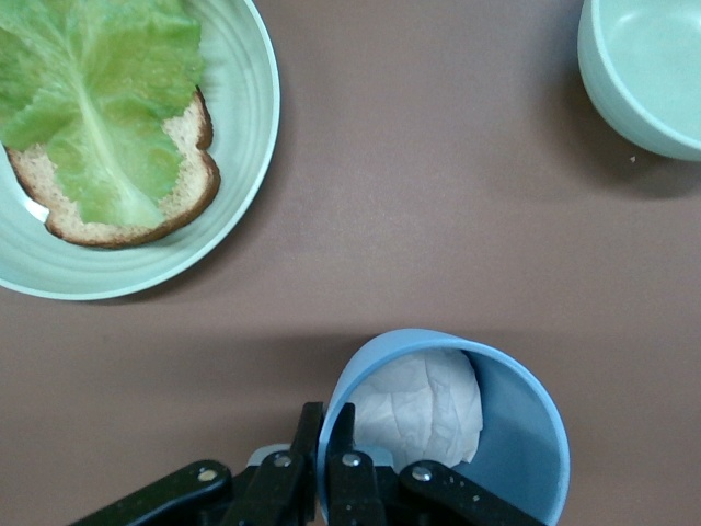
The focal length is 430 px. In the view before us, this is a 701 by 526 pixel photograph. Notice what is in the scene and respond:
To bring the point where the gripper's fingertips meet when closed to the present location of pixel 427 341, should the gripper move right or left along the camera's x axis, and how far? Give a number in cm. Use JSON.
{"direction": "right", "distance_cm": 3.6}

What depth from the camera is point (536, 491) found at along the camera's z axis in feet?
0.503

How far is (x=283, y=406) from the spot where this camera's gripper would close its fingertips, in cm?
7.6

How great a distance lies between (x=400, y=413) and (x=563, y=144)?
0.571 ft

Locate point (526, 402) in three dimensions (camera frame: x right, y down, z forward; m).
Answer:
(0.067, 0.053, 0.165)

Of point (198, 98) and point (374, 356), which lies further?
point (198, 98)

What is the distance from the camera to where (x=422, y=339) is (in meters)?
0.156

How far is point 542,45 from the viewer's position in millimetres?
241

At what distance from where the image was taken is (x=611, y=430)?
9.19 inches

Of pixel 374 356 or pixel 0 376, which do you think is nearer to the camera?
pixel 374 356

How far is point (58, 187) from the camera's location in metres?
0.217

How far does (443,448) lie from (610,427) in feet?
0.361

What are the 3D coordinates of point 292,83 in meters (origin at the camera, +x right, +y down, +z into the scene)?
(-0.035, -0.105, 0.240)

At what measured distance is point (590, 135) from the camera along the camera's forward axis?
239 millimetres

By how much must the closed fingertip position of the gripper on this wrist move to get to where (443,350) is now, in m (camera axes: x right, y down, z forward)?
(0.052, -0.024, 0.034)

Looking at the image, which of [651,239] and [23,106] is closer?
[23,106]

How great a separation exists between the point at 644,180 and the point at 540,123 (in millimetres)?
67

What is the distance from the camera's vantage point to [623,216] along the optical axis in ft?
0.779

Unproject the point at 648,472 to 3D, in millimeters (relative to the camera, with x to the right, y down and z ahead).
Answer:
(163, 113, 233)

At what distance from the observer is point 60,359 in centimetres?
23.3

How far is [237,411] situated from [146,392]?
2.03 inches

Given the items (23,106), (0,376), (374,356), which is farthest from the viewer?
(0,376)

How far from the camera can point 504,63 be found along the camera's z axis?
0.240 m

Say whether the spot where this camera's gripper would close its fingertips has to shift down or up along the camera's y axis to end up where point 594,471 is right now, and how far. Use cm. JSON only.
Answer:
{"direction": "down", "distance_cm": 5.1}

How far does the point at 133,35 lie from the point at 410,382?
210 mm

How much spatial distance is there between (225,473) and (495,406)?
128 mm

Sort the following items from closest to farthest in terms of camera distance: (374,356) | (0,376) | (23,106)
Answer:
(374,356) → (23,106) → (0,376)
